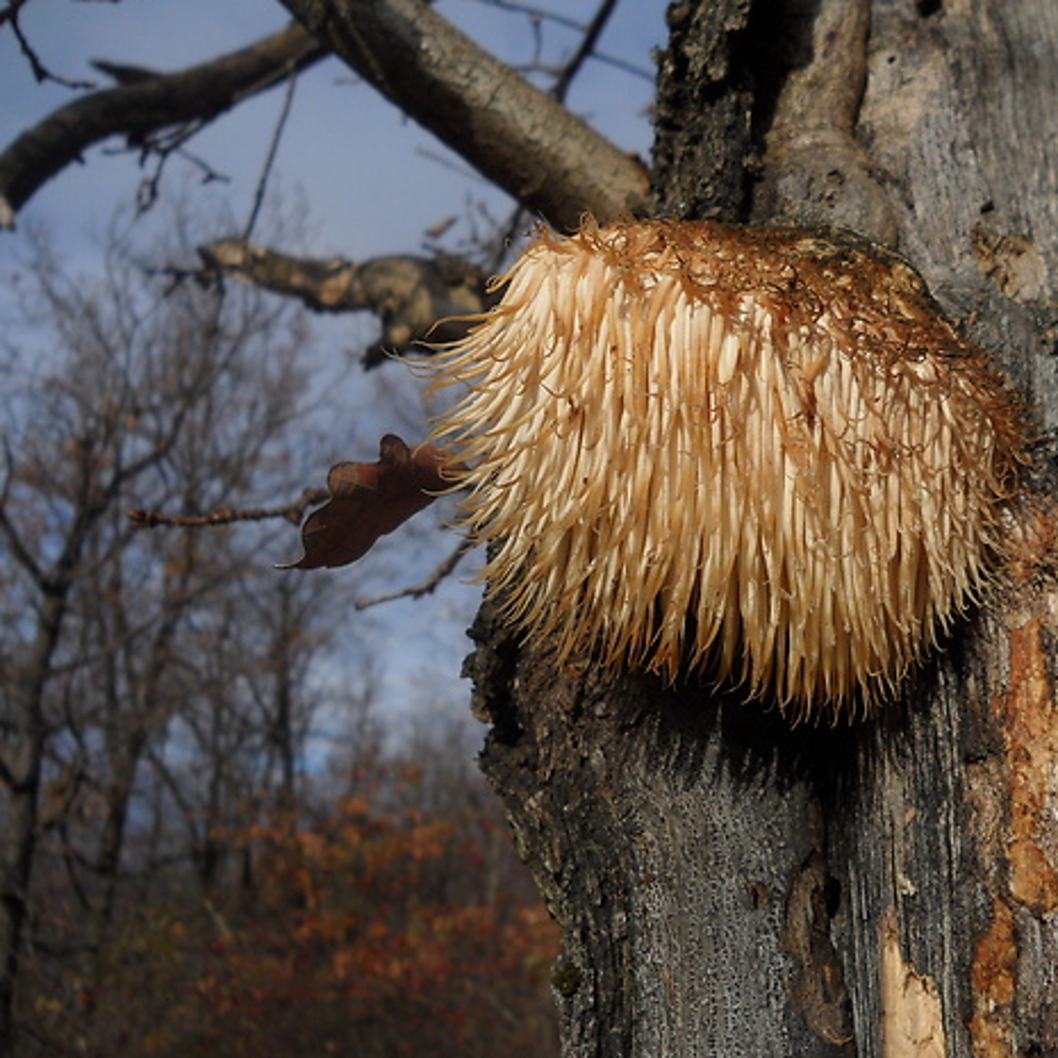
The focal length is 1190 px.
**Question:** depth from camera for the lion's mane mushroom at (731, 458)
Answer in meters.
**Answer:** Roughly 0.329 m

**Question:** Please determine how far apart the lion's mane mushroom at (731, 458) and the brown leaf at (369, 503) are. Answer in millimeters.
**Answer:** Roughly 126 mm

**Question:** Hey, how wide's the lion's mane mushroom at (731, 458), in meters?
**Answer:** Roughly 0.166 m

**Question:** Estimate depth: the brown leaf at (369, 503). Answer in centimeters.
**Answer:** Roughly 38.1 cm

